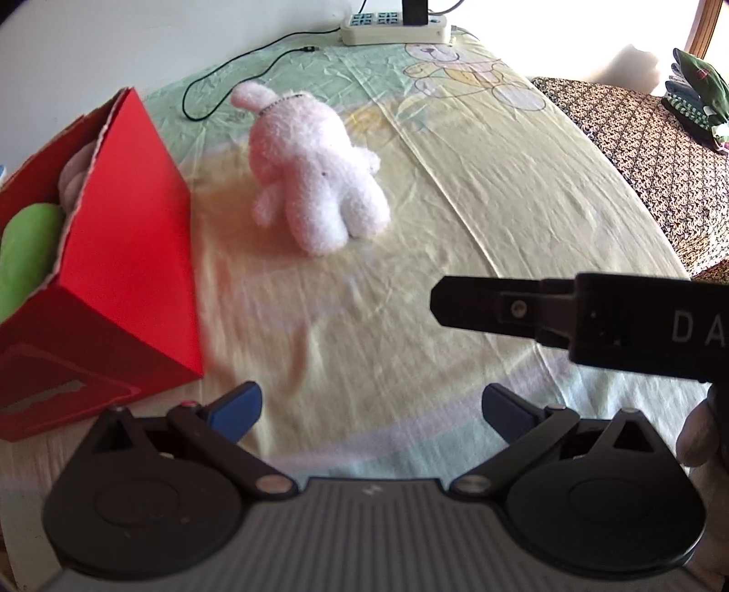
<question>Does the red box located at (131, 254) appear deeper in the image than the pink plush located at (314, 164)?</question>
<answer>no</answer>
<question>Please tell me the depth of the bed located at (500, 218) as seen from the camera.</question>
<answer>23.8 centimetres</answer>
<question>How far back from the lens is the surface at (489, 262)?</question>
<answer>22.2 centimetres</answer>
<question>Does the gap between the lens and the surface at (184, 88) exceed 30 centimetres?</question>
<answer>yes</answer>
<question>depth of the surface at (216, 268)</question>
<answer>23.4 centimetres</answer>
